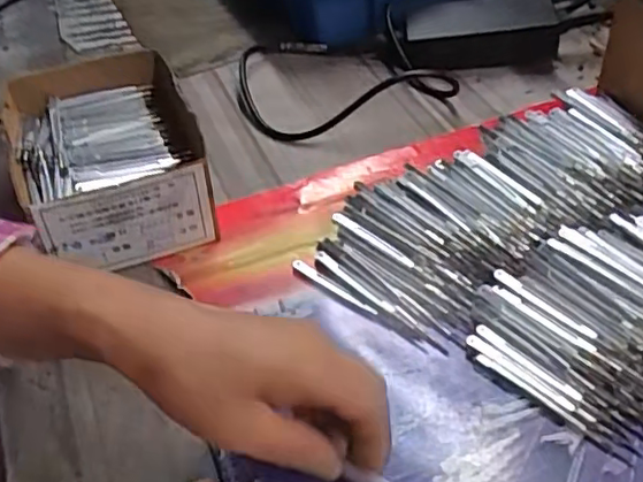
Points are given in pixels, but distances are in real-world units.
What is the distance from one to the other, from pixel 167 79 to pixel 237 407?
0.29 m

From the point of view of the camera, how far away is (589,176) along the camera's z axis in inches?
18.69

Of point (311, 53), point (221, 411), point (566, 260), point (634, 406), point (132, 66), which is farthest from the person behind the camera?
point (311, 53)

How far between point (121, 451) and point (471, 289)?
8.81 inches

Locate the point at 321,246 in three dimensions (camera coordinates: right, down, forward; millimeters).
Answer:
(0, 4, 465)

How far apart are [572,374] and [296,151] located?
267mm

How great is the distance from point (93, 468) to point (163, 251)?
0.500 ft

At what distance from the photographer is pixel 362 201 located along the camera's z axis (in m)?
0.48

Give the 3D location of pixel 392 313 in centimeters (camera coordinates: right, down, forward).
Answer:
(4.4, 4.5, 42.9)

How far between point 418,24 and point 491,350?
1.089 ft

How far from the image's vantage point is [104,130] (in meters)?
0.53

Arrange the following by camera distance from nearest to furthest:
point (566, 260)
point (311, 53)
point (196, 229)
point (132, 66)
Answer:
point (566, 260) < point (196, 229) < point (132, 66) < point (311, 53)

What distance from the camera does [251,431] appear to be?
30.9cm

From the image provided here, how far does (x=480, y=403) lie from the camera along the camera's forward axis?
387 mm

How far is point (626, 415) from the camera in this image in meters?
0.37

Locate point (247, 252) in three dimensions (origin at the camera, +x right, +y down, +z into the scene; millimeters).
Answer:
(-50, 8, 470)

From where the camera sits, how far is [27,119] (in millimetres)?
508

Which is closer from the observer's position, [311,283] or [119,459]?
[119,459]

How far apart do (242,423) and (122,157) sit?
263 millimetres

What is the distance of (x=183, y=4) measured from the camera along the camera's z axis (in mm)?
695

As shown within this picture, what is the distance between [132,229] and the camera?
450 millimetres

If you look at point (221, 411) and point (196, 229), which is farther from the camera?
point (196, 229)

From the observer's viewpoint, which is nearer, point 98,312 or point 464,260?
point 98,312
